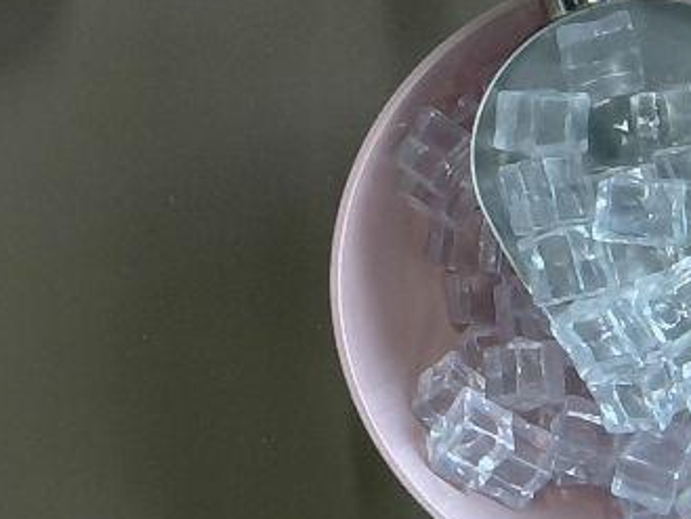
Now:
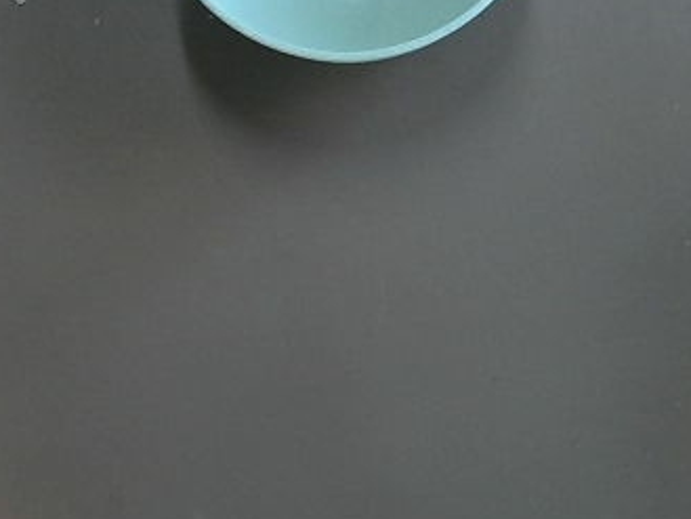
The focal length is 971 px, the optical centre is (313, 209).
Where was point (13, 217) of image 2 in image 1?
out of view
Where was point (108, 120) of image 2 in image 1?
out of view
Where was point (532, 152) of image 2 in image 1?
[54, 114]
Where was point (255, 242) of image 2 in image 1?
out of view
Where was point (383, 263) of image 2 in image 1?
out of view
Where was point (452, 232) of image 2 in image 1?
out of view
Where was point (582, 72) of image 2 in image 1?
[105, 49]
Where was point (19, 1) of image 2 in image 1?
out of view
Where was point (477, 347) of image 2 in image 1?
out of view
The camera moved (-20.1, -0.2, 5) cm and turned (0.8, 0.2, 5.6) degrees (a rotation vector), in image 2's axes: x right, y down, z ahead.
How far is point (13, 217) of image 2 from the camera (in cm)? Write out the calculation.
Match in image 1: out of view, so can't triangulate
Estimated depth ≈ 38.7 cm
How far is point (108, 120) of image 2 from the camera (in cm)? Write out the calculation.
Match in image 1: out of view, so can't triangulate
Estimated depth ≈ 38.7 cm
